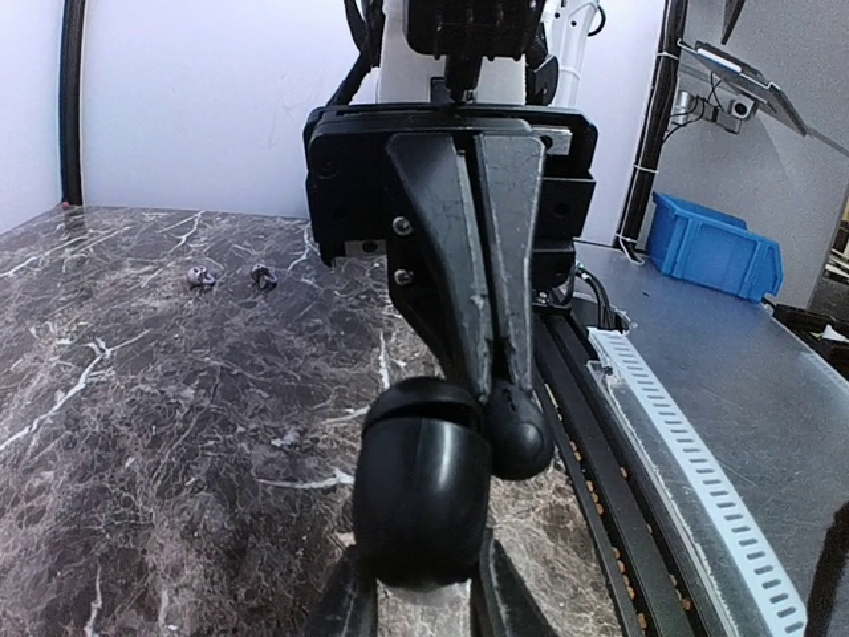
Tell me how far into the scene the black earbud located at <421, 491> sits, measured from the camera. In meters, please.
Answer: 0.066
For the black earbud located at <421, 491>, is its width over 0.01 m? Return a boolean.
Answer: true
